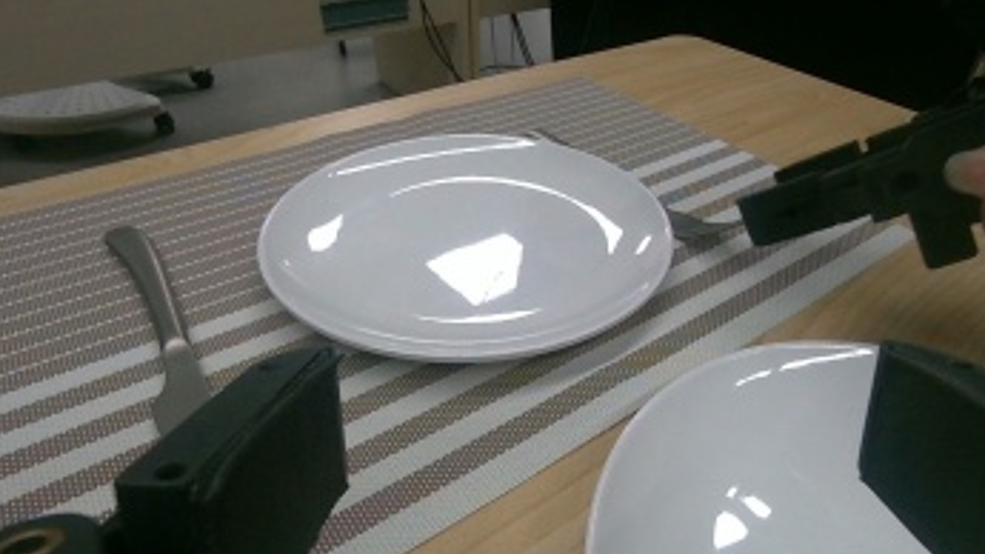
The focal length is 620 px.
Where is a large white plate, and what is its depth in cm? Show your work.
Position in the image: (463, 247)
Edges: (261, 248), (669, 248)
Span in the image = 669 - 261 = 408 px
Physical span ≈ 19.2 cm
Depth = focal length * physical span / span in the image = 620 * 19.2 / 408 = 29.2 cm
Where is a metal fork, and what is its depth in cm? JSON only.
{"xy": [689, 229], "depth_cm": 34.2}
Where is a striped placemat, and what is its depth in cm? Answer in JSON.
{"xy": [47, 378], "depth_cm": 24.5}
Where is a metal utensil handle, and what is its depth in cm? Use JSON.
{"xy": [127, 241], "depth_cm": 30.4}
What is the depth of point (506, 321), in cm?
27.3
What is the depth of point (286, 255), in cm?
29.2
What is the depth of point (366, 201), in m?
0.342
